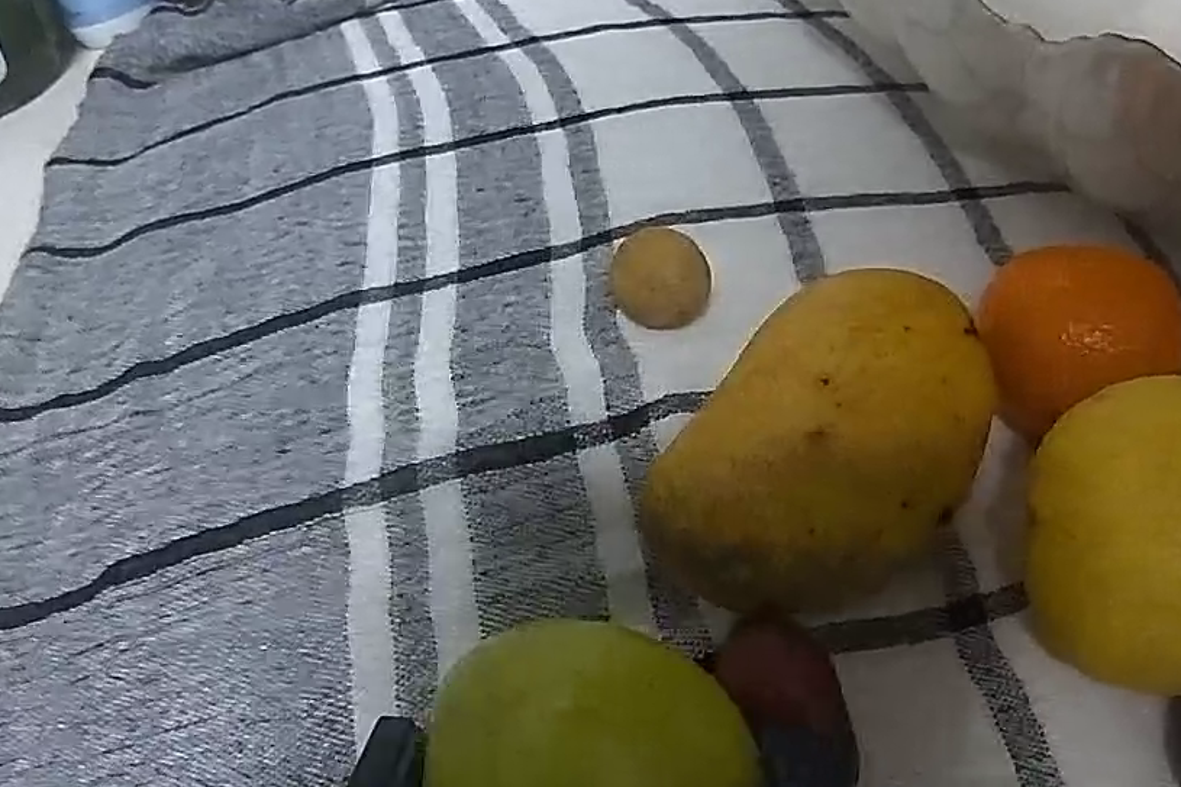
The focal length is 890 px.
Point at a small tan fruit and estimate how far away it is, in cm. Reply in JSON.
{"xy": [662, 274], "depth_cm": 18.7}
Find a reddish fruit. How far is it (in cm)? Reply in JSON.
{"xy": [787, 671], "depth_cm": 13.4}
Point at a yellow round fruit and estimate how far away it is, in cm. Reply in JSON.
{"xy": [1175, 534], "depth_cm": 11.0}
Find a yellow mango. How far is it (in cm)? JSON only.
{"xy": [823, 439], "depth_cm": 13.9}
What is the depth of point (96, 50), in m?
0.34
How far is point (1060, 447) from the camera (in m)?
0.13
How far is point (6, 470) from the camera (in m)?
0.18
